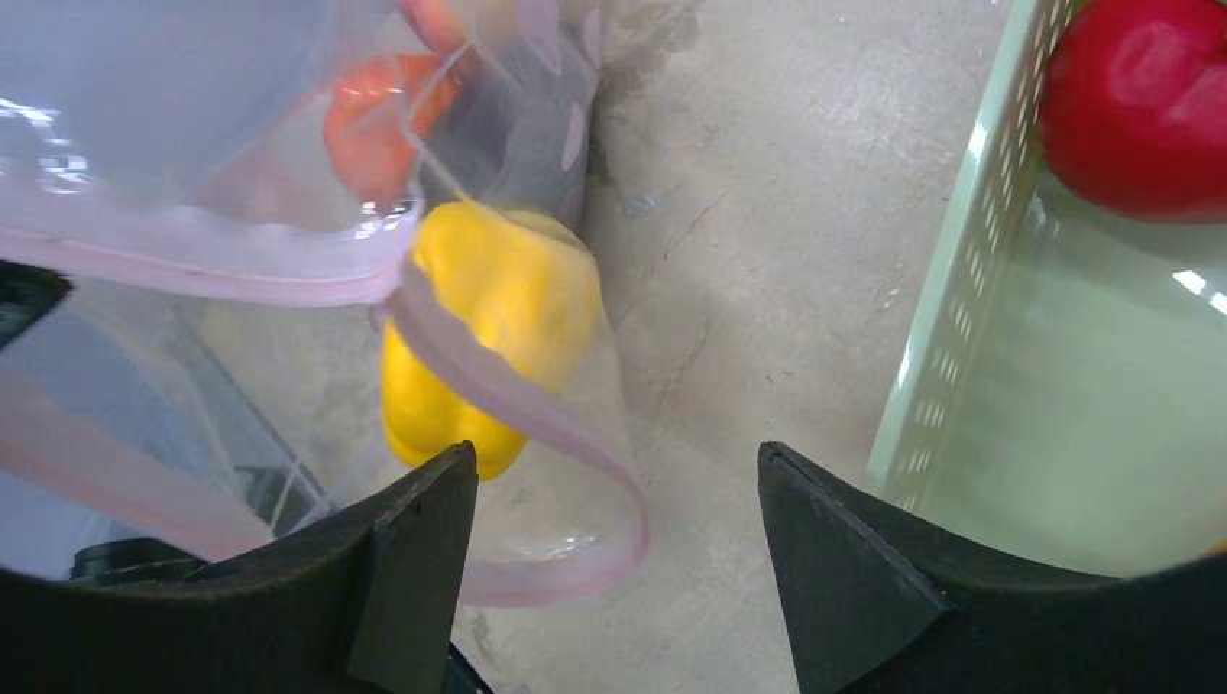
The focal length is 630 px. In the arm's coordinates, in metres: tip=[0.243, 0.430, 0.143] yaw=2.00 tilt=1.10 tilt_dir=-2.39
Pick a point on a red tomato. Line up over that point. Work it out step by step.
Red tomato: pixel (1135, 83)
Spot straight below the gripper: (782, 472)
Offset right in the picture ≈ 0.116 m
Offset up in the picture ≈ 0.093 m
Picture right, in the arm's axes = (cos(yaw), sin(yaw)) = (cos(2.00), sin(2.00)) = (-0.416, 0.909)
Picture up, in the arm's axes = (-sin(yaw), cos(yaw)) = (-0.909, -0.416)
Move = offset right · picture right + offset up · picture up = 0.116 · (-0.416, 0.909) + 0.093 · (-0.909, -0.416) = (-0.133, 0.067) m
Target = tip + move = (0.243, 0.430) + (-0.133, 0.067) = (0.110, 0.497) m
Length of the move = √((-0.133)² + 0.067²) = 0.149 m
Lined up to begin with (within 0.02 m)? 0.149 ≥ 0.02, so no
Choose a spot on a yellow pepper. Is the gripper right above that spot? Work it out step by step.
Yellow pepper: pixel (508, 268)
Spot straight below the gripper: (782, 472)
Offset right in the picture ≈ -0.052 m
Offset up in the picture ≈ 0.064 m
Picture right, in the arm's axes = (cos(yaw), sin(yaw)) = (cos(2.00), sin(2.00)) = (-0.416, 0.909)
Picture up, in the arm's axes = (-sin(yaw), cos(yaw)) = (-0.909, -0.416)
Move = offset right · picture right + offset up · picture up = -0.052 · (-0.416, 0.909) + 0.064 · (-0.909, -0.416) = (-0.037, -0.074) m
Target = tip + move = (0.243, 0.430) + (-0.037, -0.074) = (0.206, 0.356) m
Length of the move = √((-0.037)² + (-0.074)²) = 0.083 m
Lined up (within 0.02 m)? 0.083 ≥ 0.02, so no
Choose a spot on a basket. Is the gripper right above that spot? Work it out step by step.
Basket: pixel (1054, 456)
Spot straight below the gripper: (782, 472)
Offset right in the picture ≈ 0.092 m
Offset up in the picture ≈ 0.005 m
Picture right, in the arm's axes = (cos(yaw), sin(yaw)) = (cos(2.00), sin(2.00)) = (-0.416, 0.909)
Picture up, in the arm's axes = (-sin(yaw), cos(yaw)) = (-0.909, -0.416)
Move = offset right · picture right + offset up · picture up = 0.092 · (-0.416, 0.909) + 0.005 · (-0.909, -0.416) = (-0.043, 0.082) m
Target = tip + move = (0.243, 0.430) + (-0.043, 0.082) = (0.200, 0.512) m
Length of the move = √((-0.043)² + 0.082²) = 0.093 m
Lined up (within 0.02 m)? 0.093 ≥ 0.02, so no
